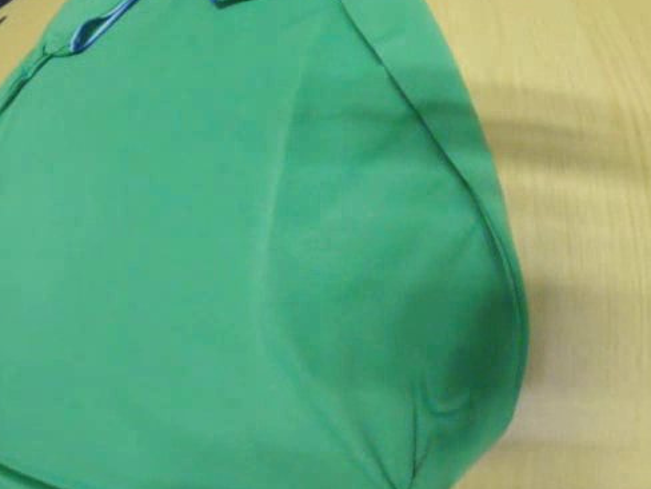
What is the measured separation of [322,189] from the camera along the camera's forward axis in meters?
0.151

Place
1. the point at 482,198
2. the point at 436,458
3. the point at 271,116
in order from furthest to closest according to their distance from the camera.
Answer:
1. the point at 271,116
2. the point at 482,198
3. the point at 436,458

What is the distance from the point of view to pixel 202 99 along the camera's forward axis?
0.179m

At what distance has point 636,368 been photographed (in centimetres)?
10.8

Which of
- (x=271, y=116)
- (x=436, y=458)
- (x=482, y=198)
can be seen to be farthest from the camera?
(x=271, y=116)

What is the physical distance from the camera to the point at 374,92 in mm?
160

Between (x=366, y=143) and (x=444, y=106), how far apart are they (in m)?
0.034

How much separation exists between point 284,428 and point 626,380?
0.384 feet

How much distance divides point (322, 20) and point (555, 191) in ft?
0.461

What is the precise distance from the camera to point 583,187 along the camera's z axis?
5.21 inches

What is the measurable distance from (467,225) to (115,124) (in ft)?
0.570

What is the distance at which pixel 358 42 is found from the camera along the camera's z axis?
17.1 centimetres

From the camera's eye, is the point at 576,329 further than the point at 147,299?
No

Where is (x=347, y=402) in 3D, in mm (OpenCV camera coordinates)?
(6, 56, 126)

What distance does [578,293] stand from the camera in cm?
12.1

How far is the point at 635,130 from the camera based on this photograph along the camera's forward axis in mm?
136

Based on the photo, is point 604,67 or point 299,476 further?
point 604,67

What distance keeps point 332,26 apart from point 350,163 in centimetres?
9.0

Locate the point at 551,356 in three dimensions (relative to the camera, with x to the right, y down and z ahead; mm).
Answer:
(71, 38, 117)

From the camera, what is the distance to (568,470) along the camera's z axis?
0.340ft

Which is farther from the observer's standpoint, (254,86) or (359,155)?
(254,86)

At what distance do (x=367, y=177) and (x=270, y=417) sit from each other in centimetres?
9.8

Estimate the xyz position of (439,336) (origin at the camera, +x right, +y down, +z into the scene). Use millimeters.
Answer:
(35, 32, 126)
